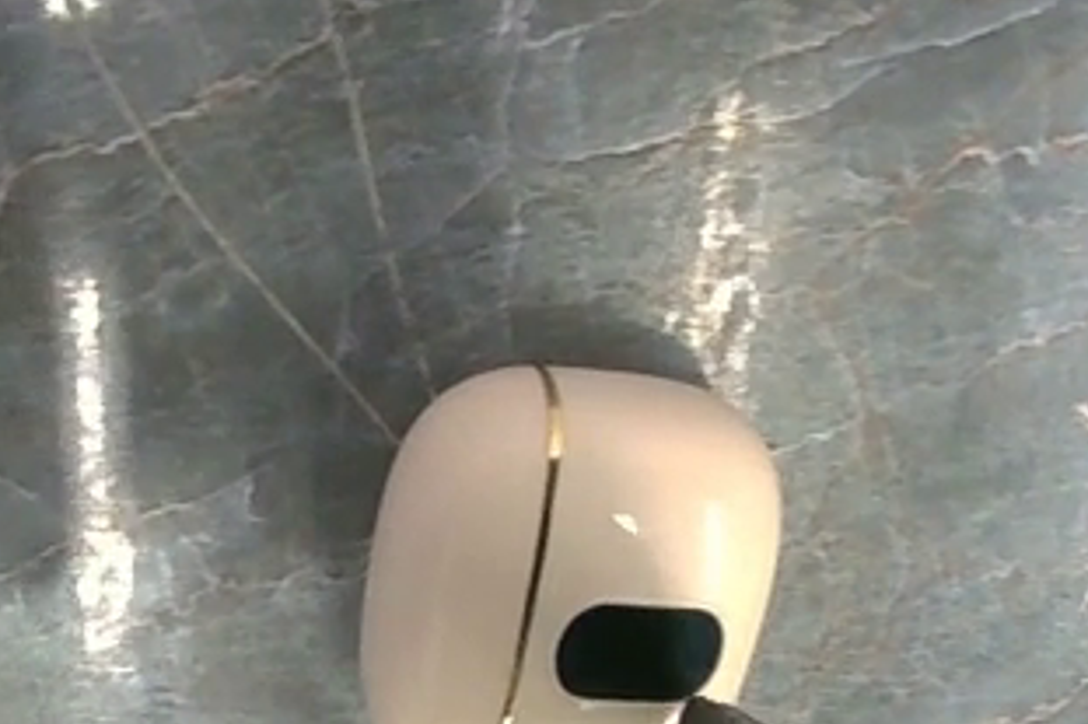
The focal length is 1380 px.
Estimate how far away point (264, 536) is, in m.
0.167
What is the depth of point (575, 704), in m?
0.152
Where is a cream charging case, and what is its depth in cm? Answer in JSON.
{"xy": [575, 557], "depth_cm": 14.4}
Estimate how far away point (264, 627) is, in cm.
17.3
